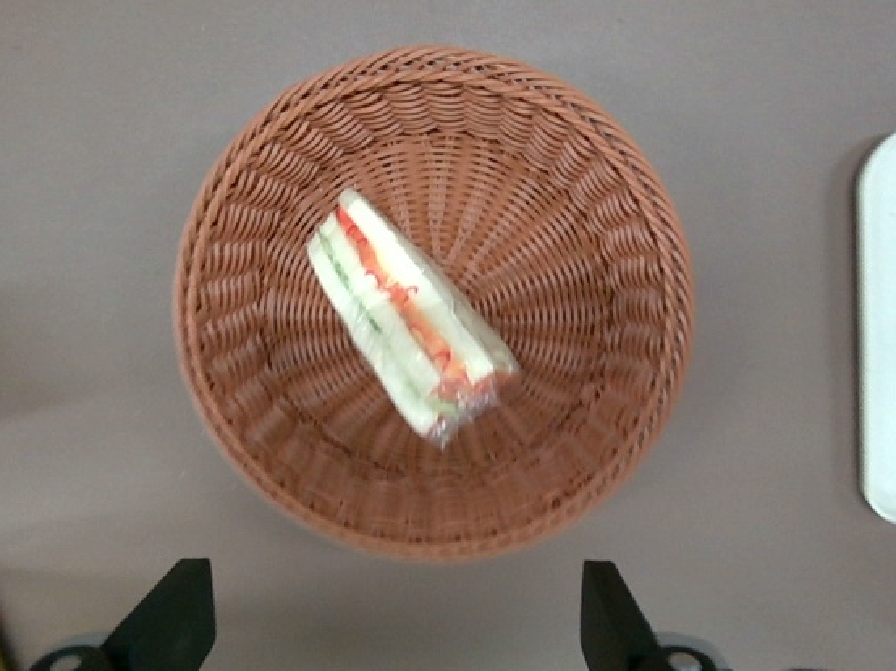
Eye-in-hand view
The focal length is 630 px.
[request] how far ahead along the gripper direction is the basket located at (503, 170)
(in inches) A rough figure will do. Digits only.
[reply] 9
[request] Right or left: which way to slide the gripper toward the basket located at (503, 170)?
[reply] right
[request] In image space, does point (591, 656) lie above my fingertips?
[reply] no
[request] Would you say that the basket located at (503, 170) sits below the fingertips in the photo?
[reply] no
